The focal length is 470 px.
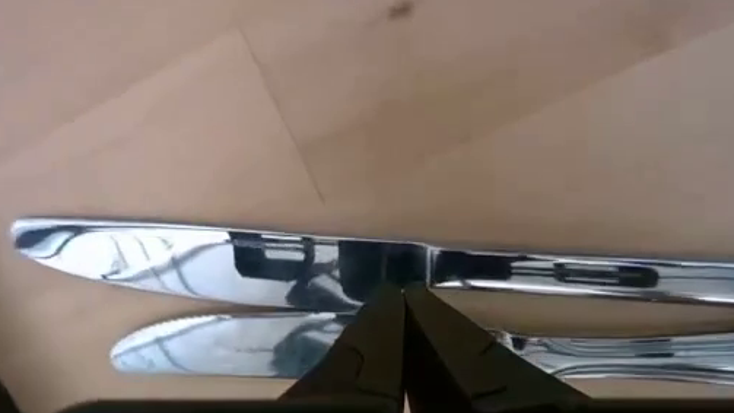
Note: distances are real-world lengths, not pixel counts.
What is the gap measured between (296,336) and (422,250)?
39 millimetres

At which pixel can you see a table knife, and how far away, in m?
(413,267), 0.112 m

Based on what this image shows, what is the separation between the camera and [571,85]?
10.4cm

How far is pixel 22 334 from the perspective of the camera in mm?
121

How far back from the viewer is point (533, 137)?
0.106 m

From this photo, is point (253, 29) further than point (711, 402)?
Yes

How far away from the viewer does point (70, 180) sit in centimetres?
11.0

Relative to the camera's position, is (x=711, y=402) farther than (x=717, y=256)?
No

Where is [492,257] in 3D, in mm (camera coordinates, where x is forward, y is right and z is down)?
(111, 29, 12)

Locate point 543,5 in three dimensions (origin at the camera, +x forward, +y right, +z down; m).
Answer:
(0.102, 0.037, -0.043)

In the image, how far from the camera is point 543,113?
105 millimetres

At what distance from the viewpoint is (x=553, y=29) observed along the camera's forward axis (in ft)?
0.337

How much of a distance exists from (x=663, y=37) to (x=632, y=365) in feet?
0.251

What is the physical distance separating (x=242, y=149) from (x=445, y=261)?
0.176ft

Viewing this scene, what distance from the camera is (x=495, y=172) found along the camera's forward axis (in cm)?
10.7

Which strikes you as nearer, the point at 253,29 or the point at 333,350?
the point at 333,350

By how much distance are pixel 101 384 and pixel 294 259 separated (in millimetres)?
65

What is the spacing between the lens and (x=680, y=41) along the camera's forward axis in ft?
0.334
